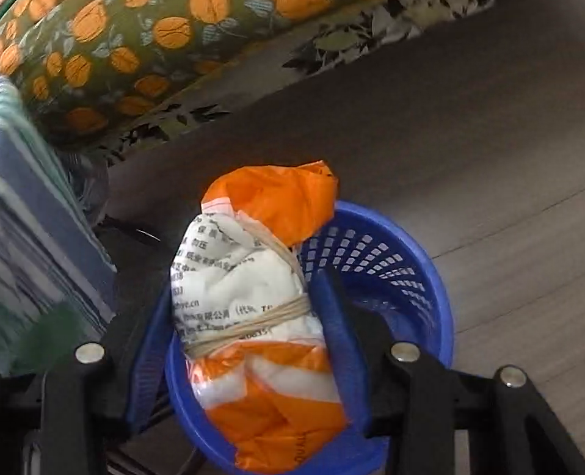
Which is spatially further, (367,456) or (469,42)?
(469,42)

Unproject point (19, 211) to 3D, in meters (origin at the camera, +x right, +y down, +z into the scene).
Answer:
(-0.207, -0.014, 0.231)

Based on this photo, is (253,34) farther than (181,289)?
Yes

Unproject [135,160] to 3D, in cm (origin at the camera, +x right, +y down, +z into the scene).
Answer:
(-36.8, -17.7, 81.8)

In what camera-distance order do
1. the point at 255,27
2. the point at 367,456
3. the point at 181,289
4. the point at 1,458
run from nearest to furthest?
the point at 1,458 → the point at 181,289 → the point at 367,456 → the point at 255,27

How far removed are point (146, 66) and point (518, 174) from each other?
0.546 metres

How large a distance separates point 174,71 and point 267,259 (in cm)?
32.8

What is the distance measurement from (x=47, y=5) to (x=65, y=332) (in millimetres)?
393

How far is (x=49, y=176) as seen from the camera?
0.294 meters

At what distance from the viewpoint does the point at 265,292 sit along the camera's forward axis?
0.106 m

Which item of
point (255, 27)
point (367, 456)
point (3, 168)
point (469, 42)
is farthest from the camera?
point (469, 42)

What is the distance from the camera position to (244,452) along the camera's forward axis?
0.101m

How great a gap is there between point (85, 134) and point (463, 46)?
2.265ft

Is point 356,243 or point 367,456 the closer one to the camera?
point 367,456

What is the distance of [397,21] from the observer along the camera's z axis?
1.467 ft

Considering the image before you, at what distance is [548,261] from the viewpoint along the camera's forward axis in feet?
1.495

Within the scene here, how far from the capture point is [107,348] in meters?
0.075

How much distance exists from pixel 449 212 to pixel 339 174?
19.8 cm

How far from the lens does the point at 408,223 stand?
0.557 metres

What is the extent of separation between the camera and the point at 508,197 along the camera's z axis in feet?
1.664

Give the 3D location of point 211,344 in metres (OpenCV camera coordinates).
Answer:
(-0.022, 0.030, 0.101)

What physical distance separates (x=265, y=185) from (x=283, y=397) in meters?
0.069

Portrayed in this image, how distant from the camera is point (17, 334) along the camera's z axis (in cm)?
21.6
